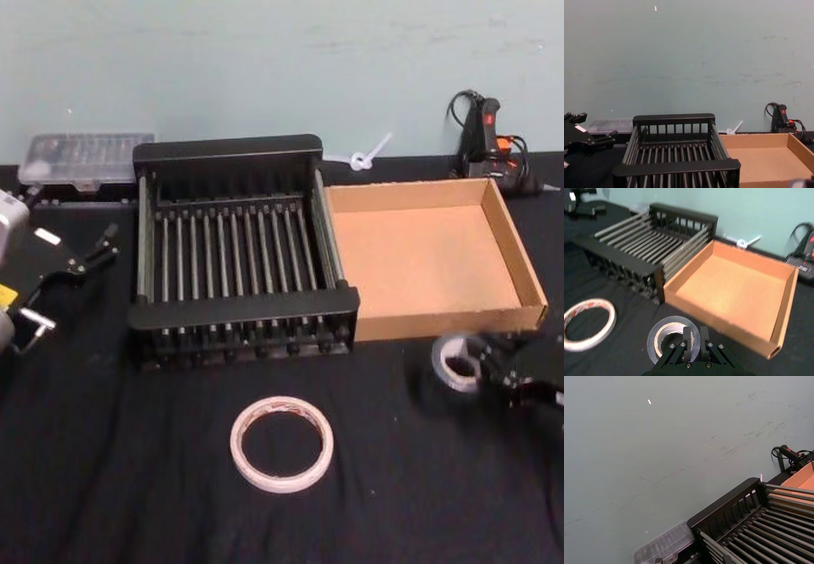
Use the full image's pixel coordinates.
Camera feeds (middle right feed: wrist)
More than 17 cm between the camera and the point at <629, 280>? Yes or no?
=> Yes.
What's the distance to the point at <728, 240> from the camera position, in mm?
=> 475
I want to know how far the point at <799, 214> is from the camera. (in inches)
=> 13.3
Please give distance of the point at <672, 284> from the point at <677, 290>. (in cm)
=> 3.2
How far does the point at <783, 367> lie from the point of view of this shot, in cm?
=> 21.6
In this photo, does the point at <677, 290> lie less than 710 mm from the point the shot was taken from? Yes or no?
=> Yes.
